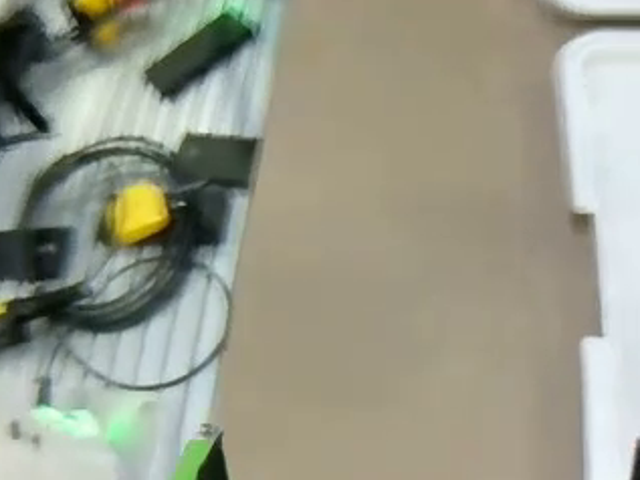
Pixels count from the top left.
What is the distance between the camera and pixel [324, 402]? About 19.8 inches.
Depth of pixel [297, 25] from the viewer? About 27.4 inches.
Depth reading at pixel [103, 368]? About 28.3 inches.
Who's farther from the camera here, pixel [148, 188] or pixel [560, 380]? Pixel [148, 188].
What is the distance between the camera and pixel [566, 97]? About 21.8 inches.
